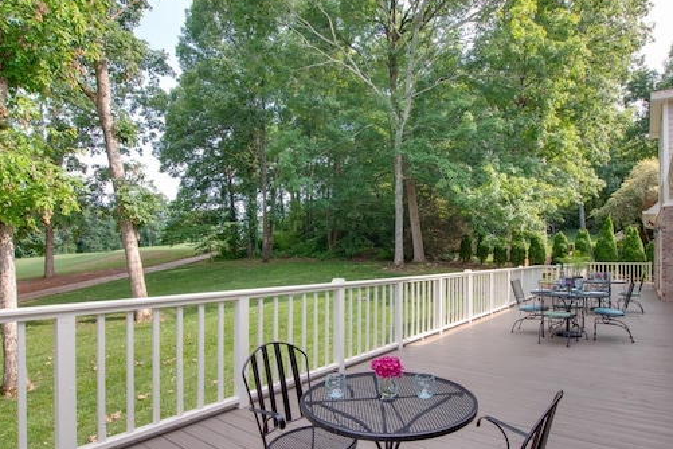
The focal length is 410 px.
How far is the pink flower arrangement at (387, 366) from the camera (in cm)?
188.9
